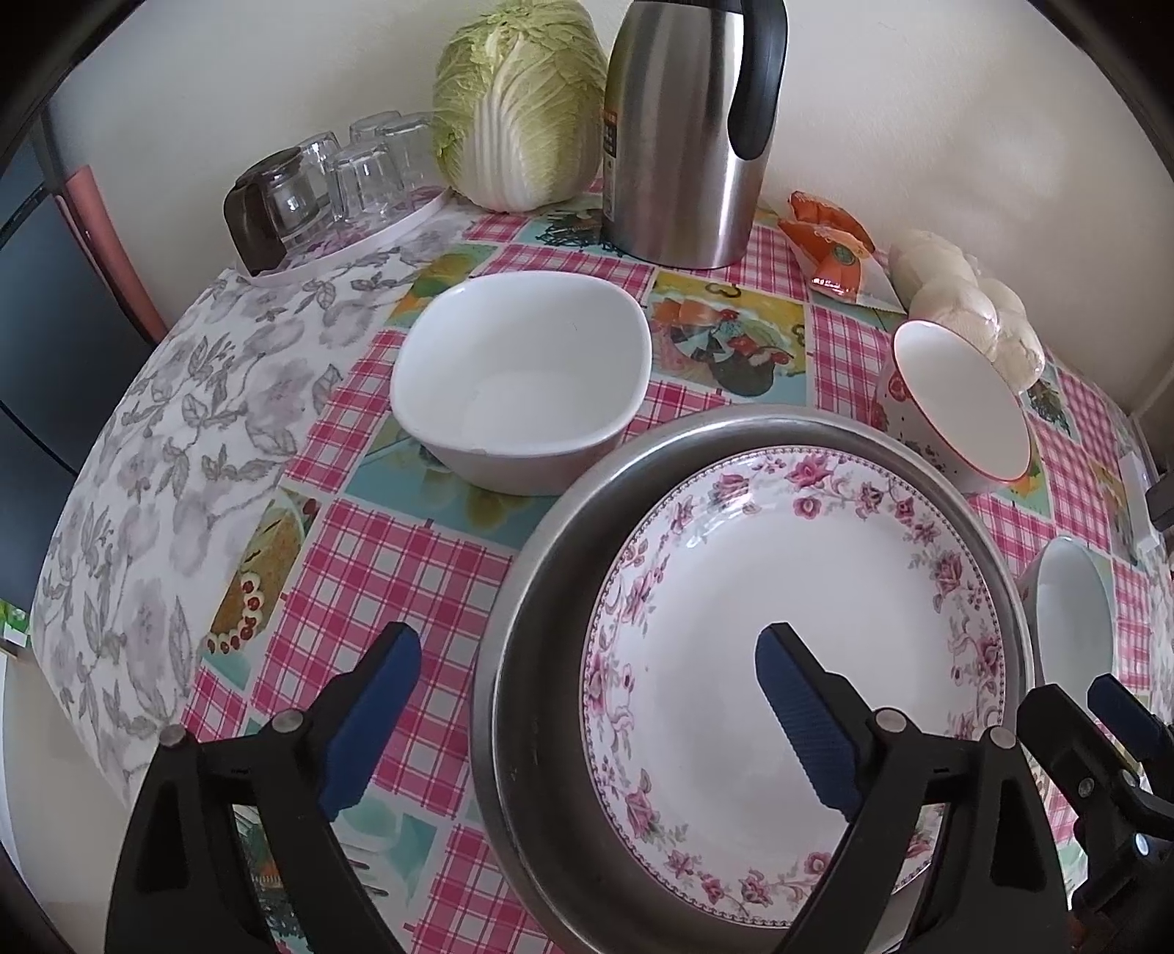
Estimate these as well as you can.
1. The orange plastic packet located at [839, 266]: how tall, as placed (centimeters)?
4.5
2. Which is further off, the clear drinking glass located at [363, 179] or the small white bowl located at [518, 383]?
clear drinking glass
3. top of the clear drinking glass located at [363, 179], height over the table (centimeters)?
9.3
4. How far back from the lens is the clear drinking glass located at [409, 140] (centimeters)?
30.8
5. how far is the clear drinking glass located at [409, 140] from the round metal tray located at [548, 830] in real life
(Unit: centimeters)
52.0
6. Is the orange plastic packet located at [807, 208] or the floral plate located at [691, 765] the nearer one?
floral plate
